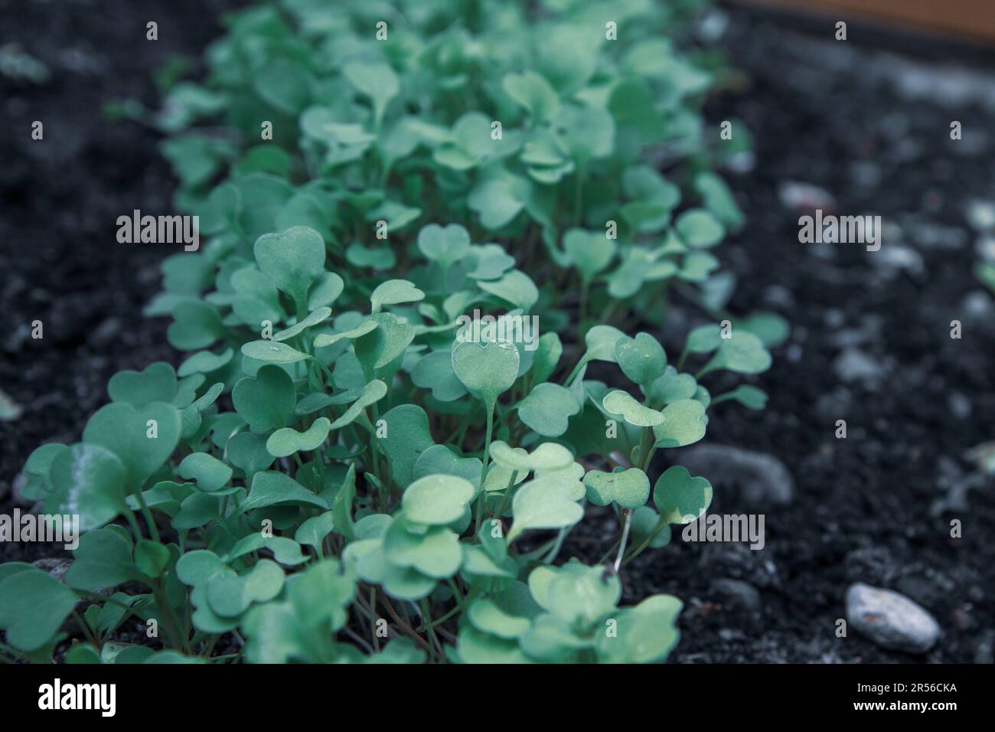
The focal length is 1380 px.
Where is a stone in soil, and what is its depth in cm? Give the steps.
Position in the image: (891, 619)
Endpoints: (846, 598), (935, 642)
Span in the image = √((935 − 846)² + (642 − 598)²) = 99 px
Real span ≈ 2.8 cm
Distance = focal length × real span ÷ span in the image = 1380 × 2.8 ÷ 99 = 39.0 cm
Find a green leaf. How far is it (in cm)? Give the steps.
Position in the image: (135, 436)
Endpoints: (86, 426), (175, 444)
Span in the image = √((175 − 86)² + (444 − 426)²) = 91 px
Real span ≈ 2.0 cm
Distance = focal length × real span ÷ span in the image = 1380 × 2.0 ÷ 91 = 30.3 cm
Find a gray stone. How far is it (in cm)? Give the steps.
Position in the image: (742, 471)
Endpoints: (680, 451), (794, 490)
Span in the image = √((794 − 680)² + (490 − 451)²) = 120 px
Real span ≈ 3.8 cm
Distance = focal length × real span ÷ span in the image = 1380 × 3.8 ÷ 120 = 43.7 cm
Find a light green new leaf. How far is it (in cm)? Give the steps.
Position in the image: (291, 260)
Endpoints: (281, 233), (305, 307)
Span in the image = √((305 − 281)² + (307 − 233)²) = 78 px
Real span ≈ 2.0 cm
Distance = focal length × real span ÷ span in the image = 1380 × 2.0 ÷ 78 = 35.4 cm
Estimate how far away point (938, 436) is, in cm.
48.3
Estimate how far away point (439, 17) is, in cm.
54.8
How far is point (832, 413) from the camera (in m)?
0.481
